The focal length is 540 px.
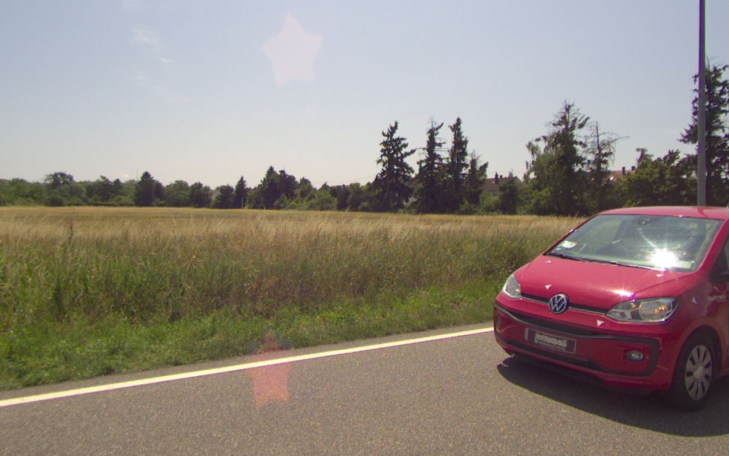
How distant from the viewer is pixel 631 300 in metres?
5.05

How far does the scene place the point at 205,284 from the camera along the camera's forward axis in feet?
21.8

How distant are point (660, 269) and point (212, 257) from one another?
5779 mm

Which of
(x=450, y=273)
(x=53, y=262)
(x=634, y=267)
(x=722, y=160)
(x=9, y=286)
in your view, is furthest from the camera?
(x=722, y=160)

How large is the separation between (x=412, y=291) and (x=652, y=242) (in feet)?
9.95

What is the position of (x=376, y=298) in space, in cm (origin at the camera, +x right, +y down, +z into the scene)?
(14, 92, 762)

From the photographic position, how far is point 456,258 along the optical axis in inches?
366

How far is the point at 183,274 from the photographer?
24.0 ft

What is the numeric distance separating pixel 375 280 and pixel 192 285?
2.75 m

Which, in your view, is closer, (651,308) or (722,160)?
(651,308)

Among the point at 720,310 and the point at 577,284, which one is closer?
the point at 720,310

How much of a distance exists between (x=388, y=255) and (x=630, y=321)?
4.00 m

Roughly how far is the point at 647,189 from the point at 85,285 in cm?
8470

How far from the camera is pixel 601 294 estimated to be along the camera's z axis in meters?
5.26

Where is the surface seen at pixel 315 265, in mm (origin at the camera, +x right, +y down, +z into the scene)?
(-722, 512, 7793)

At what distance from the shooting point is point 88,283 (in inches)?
237

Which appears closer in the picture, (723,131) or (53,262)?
(53,262)

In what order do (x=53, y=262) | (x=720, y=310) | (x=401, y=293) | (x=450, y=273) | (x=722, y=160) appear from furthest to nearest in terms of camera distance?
1. (x=722, y=160)
2. (x=450, y=273)
3. (x=401, y=293)
4. (x=53, y=262)
5. (x=720, y=310)

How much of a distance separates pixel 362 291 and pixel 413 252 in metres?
1.72

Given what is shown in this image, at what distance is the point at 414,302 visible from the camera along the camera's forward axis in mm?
7378

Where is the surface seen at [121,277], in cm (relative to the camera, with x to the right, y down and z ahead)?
(-291, 57, 628)

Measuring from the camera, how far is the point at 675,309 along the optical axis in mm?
4779

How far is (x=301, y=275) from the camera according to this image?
7.39m
